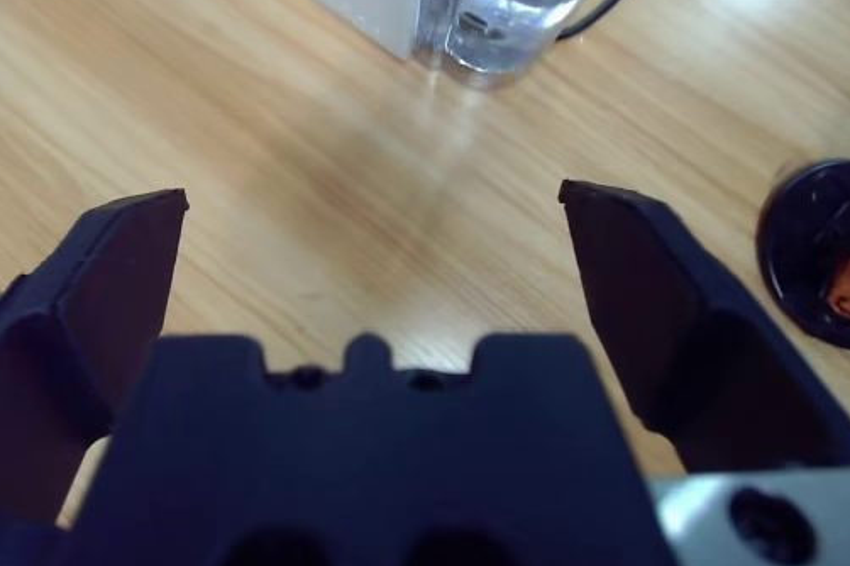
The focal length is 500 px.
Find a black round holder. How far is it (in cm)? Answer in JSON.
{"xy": [835, 202], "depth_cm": 28.6}
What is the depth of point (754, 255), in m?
0.29
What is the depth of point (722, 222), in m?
0.30
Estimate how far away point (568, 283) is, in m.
0.30
